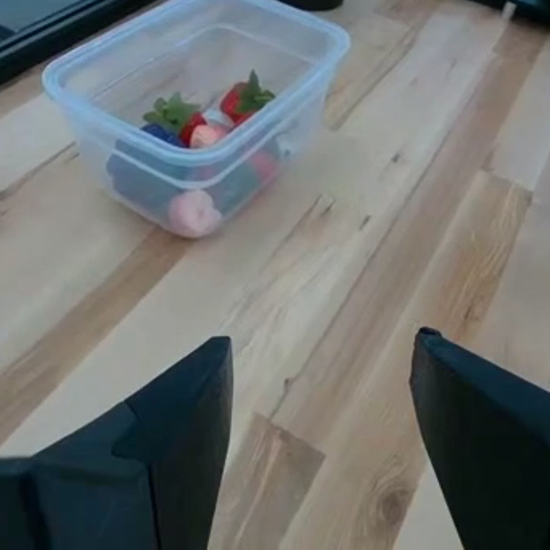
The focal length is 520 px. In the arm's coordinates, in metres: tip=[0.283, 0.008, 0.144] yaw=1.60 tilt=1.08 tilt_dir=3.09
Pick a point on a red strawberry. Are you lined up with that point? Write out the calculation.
Red strawberry: pixel (195, 121)
Where the gripper would land if it went straight down: (245, 544)
Gap right in the picture ≈ -0.047 m
Gap up in the picture ≈ 0.258 m
Picture right, in the arm's axes = (cos(yaw), sin(yaw)) = (cos(1.60), sin(1.60)) = (-0.029, 1.000)
Picture up, in the arm's axes = (-sin(yaw), cos(yaw)) = (-1.000, -0.029)
Move = gap right × picture right + gap up × picture up = -0.047 × (-0.029, 1.000) + 0.258 × (-1.000, -0.029) = (-0.257, -0.054) m
Goal = tip + move = (0.283, 0.008) + (-0.257, -0.054) = (0.026, -0.046) m
Length of the move = √((-0.257)² + (-0.054)²) = 0.263 m
Lined up (within 0.02 m)? 0.263 ≥ 0.02, so no
